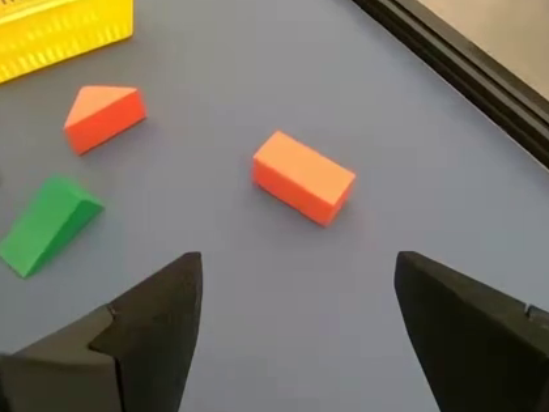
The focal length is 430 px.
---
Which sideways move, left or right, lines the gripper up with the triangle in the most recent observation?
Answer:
left
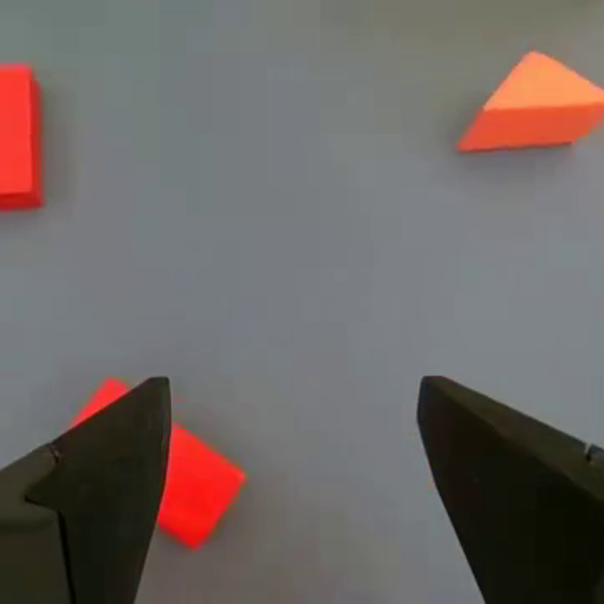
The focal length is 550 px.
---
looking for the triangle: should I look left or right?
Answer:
right
